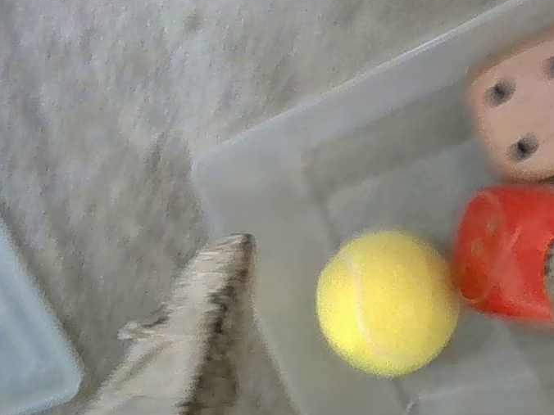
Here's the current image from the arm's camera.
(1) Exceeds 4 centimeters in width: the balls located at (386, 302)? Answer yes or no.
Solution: yes
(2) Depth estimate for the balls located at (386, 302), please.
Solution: 22.6 centimeters
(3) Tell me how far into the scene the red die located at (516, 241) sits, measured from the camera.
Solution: 20.9 centimeters
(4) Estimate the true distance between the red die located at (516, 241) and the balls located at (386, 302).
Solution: 5.9 centimeters
